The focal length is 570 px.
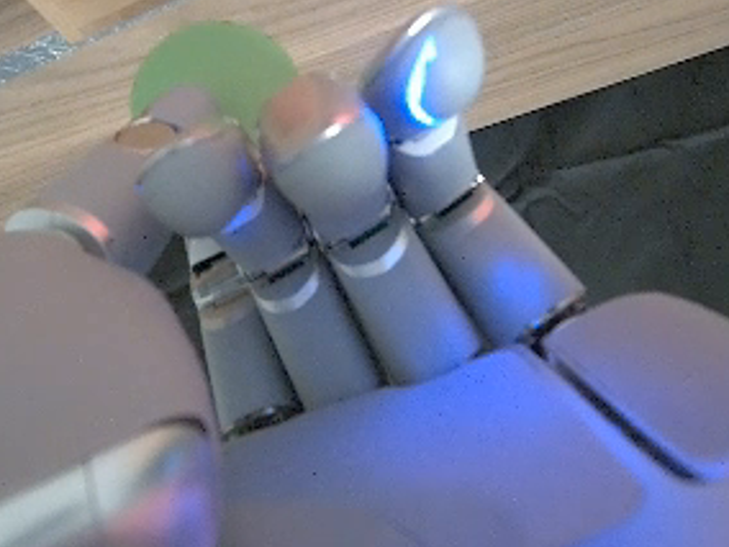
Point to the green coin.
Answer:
(211,73)

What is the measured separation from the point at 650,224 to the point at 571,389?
0.48 metres

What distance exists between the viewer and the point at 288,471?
0.07m

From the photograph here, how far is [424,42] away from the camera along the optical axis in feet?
0.26

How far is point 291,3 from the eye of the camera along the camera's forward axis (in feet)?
1.12

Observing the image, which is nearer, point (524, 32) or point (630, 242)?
point (524, 32)

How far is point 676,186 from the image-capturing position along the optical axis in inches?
20.33

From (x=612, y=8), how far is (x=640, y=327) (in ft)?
1.40

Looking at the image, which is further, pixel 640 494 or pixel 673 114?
pixel 673 114

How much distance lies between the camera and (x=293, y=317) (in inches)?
4.03

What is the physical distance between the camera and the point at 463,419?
76 millimetres

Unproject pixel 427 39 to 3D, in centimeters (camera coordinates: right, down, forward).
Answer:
(0.8, -2.9, 7.9)

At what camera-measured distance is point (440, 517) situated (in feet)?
0.22

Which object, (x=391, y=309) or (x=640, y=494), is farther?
(x=391, y=309)

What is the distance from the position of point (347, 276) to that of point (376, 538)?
43 millimetres

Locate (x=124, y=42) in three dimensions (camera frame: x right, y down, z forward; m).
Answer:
(-0.148, -0.130, 0.326)

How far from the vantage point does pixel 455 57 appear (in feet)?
0.27

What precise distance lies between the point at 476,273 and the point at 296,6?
0.969 ft
